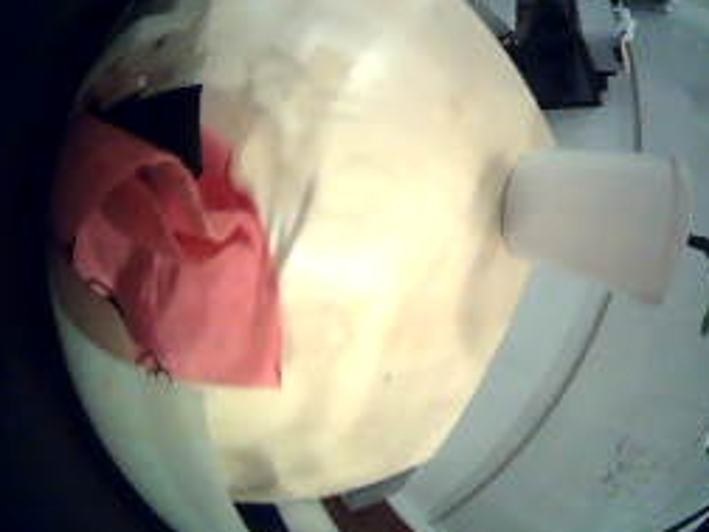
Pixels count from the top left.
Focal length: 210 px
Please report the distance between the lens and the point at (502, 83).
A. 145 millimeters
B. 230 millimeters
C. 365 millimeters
A
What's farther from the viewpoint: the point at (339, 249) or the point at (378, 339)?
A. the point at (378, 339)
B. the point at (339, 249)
A
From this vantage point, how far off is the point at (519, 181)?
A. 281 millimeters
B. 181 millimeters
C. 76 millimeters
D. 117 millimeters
B
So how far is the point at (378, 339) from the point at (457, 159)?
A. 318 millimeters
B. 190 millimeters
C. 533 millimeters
B
